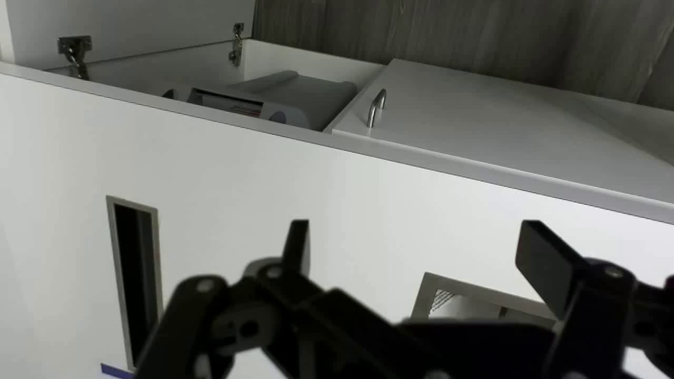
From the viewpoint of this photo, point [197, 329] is 3.6in away.
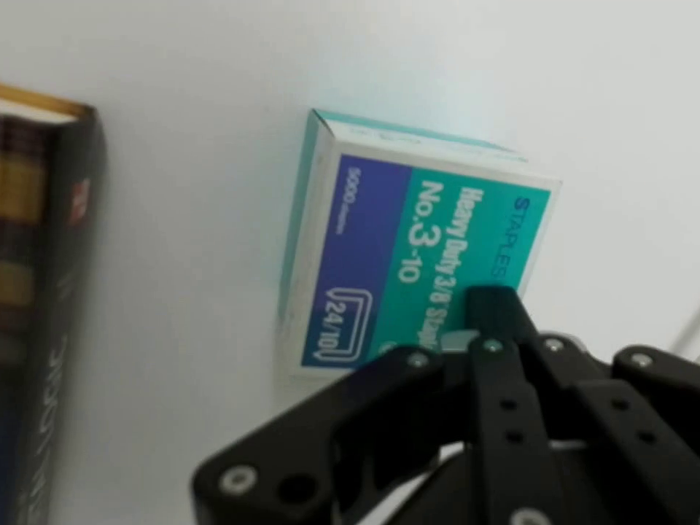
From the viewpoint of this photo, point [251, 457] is 3.6in away.
